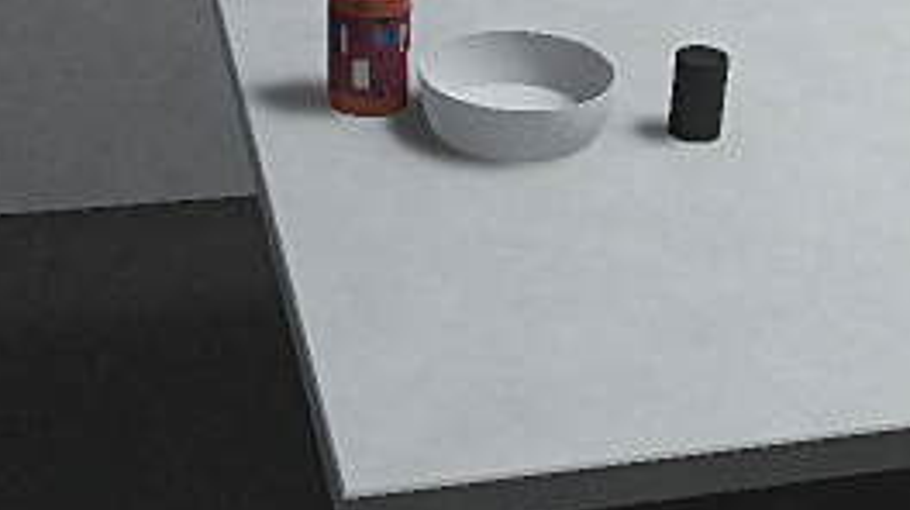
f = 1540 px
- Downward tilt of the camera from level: 31 deg
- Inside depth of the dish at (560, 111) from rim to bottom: 4 centimeters
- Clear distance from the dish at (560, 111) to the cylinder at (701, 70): 4 centimeters
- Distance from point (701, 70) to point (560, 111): 11 centimeters
